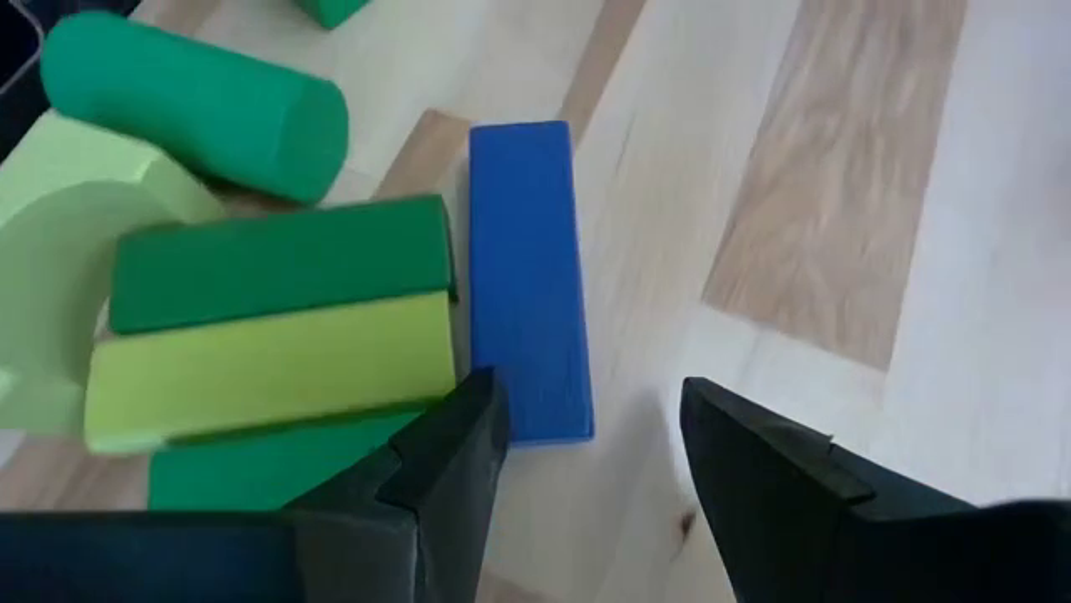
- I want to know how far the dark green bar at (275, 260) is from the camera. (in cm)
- It's about 11.1 cm away.
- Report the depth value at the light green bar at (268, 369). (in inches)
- Its depth is about 4.1 in.
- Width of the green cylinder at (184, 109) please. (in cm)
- 2.5 cm
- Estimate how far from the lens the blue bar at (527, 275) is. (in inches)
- Roughly 4.5 in.
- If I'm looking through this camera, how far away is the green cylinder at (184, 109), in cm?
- About 11.0 cm from the camera.
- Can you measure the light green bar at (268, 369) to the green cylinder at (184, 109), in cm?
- 5.7 cm or so.
